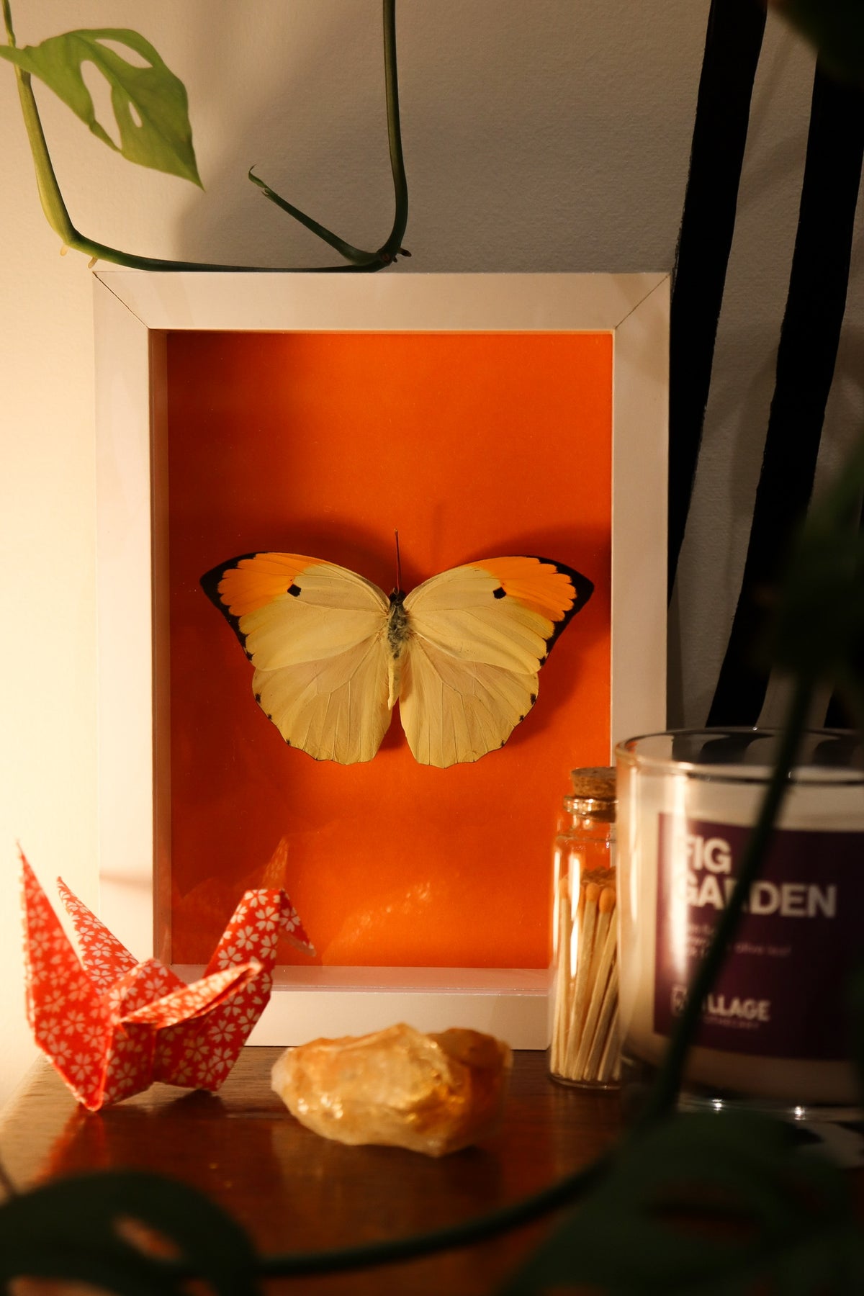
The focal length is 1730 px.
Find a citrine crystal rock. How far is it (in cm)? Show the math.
Position in the image: (399, 1086)
Opposite edges: (275, 1086), (505, 1089)
Span in pixels = √((505 − 275)² + (1089 − 1086)²) = 230 px
Physical span ≈ 4.7 cm
Depth = focal length × physical span / span in pixels = 1730 × 4.7 / 230 = 35.4 cm
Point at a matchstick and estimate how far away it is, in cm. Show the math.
Position in the image: (562, 978)
Opposite edges: (557, 1071), (565, 874)
Span in pixels = √((565 − 557)² + (1071 − 874)²) = 197 px
Physical span ≈ 4.4 cm
Depth = focal length × physical span / span in pixels = 1730 × 4.4 / 197 = 38.6 cm
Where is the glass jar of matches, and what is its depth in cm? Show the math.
Position in the image: (586, 936)
Opposite edges: (583, 1086), (591, 767)
Span in pixels = √((591 − 583)² + (1086 − 767)²) = 319 px
Physical span ≈ 7.1 cm
Depth = focal length × physical span / span in pixels = 1730 × 7.1 / 319 = 38.5 cm
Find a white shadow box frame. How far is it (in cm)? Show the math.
Position in the image: (145, 594)
Opposite edges: (262, 1041), (405, 276)
Span in pixels = √((405 − 262)² + (1041 − 276)²) = 778 px
Physical span ≈ 19.1 cm
Depth = focal length × physical span / span in pixels = 1730 × 19.1 / 778 = 42.5 cm
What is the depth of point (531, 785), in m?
0.438
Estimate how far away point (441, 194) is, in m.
0.451
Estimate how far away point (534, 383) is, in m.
0.433
